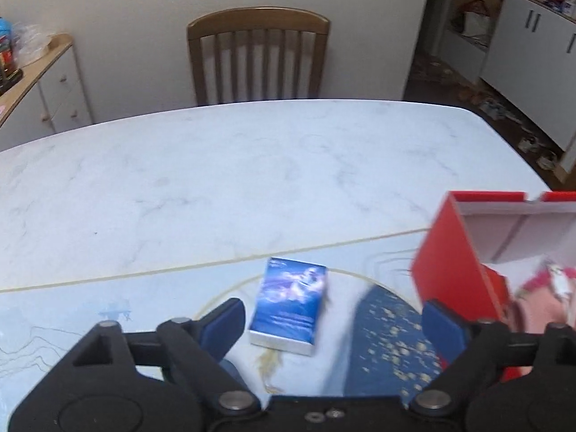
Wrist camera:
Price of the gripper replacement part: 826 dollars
Q: open gripper how much for the small blue packet at 291,306, in cm? Digits only.
A: 5.2
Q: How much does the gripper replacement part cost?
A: 826 dollars
Q: Checking: how far is the object at 388,337 from my camera right now, in cm? Digits only.
A: 27.5
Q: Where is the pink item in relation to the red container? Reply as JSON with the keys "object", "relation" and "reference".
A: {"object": "pink item", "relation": "in", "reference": "red container"}
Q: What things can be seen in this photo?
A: A white marble-look table, a small blue and white box, a red box with something pink inside, a wooden chair, white cabinets and a black gripper are in view.
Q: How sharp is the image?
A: Somewhat soft and slightly blurry
